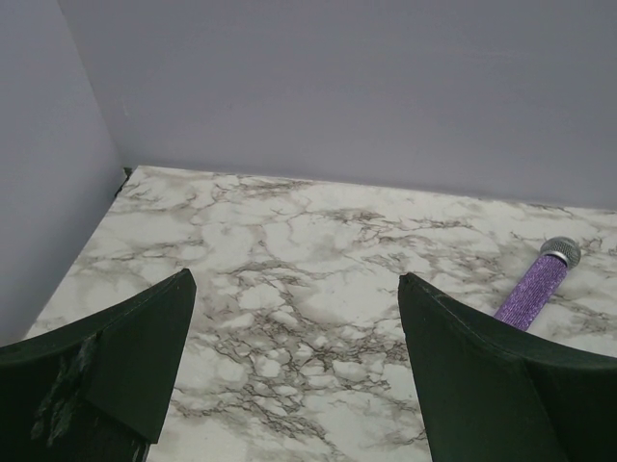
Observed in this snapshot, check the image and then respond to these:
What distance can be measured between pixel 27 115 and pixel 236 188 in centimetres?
29.7

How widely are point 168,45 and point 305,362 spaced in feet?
1.547

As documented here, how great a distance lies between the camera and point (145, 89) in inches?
22.95

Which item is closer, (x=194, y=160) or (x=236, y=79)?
(x=236, y=79)

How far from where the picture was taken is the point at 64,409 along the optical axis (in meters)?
0.072

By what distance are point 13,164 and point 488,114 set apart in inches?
25.22

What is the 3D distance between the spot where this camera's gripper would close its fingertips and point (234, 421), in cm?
30.5

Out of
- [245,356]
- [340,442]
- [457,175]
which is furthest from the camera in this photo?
[457,175]

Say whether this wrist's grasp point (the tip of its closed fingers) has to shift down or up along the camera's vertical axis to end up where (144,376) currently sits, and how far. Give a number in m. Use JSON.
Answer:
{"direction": "down", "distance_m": 0.021}

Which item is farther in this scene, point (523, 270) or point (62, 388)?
point (523, 270)

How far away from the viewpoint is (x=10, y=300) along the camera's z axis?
456mm

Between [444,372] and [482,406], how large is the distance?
22mm

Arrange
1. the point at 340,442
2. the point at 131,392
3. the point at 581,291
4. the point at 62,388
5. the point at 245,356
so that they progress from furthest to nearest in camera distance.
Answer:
1. the point at 581,291
2. the point at 245,356
3. the point at 340,442
4. the point at 131,392
5. the point at 62,388

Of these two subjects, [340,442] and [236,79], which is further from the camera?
[236,79]

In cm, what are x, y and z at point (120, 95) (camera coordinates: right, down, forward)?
(-30.3, -22.2, 59.3)

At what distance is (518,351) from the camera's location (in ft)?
0.240

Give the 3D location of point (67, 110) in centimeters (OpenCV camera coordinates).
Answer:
(-34.7, -17.9, 53.4)

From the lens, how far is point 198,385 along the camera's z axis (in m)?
0.412

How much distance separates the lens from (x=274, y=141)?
62.8 cm

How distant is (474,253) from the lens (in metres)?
0.568

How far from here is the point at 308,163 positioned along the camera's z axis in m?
0.651

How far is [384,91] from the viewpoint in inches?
21.77

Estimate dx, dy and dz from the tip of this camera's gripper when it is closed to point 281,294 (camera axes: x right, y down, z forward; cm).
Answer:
(-3.3, 5.9, 35.0)

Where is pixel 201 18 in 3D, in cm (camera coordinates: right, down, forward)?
(-14.7, -29.2, 50.3)

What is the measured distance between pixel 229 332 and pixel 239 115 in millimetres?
341

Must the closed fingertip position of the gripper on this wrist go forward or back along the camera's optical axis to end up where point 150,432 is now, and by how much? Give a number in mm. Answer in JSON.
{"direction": "back", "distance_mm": 39}

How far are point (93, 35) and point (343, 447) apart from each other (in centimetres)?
62.3
